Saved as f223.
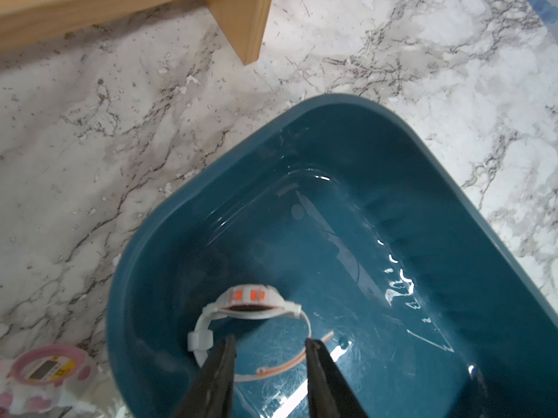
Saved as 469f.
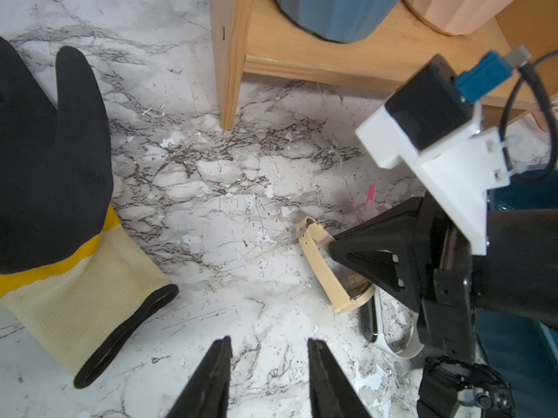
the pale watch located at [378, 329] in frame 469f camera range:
0.20 m
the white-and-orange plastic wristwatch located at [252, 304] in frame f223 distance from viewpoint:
0.13 m
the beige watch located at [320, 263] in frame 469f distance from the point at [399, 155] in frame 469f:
0.11 m
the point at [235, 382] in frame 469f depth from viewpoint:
0.17 m
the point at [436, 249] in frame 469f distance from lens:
0.14 m
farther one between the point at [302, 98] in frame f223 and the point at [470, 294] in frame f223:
the point at [302, 98] in frame f223
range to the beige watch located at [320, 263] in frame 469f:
0.20 m
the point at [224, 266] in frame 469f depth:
0.20 m
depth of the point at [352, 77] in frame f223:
0.21 m
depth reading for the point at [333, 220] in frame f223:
0.17 m
